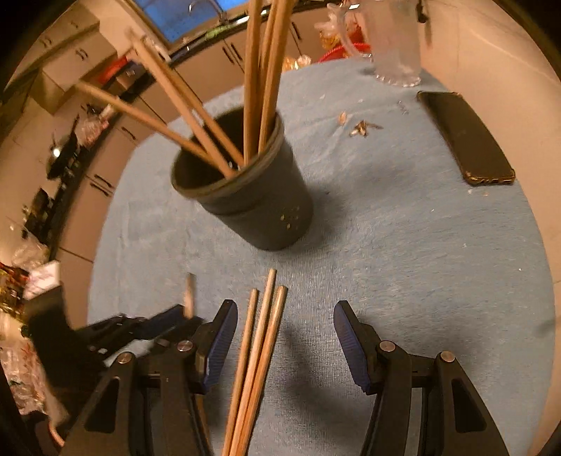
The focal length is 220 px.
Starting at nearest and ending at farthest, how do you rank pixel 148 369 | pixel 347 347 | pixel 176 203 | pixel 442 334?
pixel 148 369, pixel 347 347, pixel 442 334, pixel 176 203

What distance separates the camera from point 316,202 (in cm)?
19.6

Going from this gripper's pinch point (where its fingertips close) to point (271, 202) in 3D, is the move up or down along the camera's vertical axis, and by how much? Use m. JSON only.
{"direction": "up", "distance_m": 0.064}

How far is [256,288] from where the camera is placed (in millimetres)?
184

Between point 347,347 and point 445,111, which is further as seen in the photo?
point 445,111

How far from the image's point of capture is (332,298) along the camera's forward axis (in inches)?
6.40

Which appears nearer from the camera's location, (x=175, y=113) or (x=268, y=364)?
(x=268, y=364)

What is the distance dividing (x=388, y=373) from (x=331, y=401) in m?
0.101

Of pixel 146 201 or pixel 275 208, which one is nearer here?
pixel 275 208

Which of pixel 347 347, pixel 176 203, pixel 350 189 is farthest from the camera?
pixel 176 203

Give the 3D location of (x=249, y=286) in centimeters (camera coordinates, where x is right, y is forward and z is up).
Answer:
(-3.1, 19.0, -3.5)

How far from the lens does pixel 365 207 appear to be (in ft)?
0.586

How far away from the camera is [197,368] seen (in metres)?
0.069

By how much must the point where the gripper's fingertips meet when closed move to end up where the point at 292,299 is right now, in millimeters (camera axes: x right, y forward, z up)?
(6, 44, -6)

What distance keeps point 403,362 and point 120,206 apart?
49.4cm

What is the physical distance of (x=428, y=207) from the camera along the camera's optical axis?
0.158 metres

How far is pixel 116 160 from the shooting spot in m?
0.879

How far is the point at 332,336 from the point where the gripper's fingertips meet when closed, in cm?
5.3

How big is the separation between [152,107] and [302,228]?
1.652m

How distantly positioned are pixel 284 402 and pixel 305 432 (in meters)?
0.034

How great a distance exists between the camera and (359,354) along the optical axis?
0.079 m

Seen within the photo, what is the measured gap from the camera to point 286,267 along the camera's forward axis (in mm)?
184

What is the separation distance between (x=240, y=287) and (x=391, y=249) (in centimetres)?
13.5

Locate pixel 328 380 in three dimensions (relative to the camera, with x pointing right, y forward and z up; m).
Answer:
(0.034, 0.140, -0.101)

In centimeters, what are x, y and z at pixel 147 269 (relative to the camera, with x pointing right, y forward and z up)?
(-18.2, 24.7, -2.9)

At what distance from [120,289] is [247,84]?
1.063ft

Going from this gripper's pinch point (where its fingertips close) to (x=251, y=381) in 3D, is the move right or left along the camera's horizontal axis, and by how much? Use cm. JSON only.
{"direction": "left", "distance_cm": 2.8}
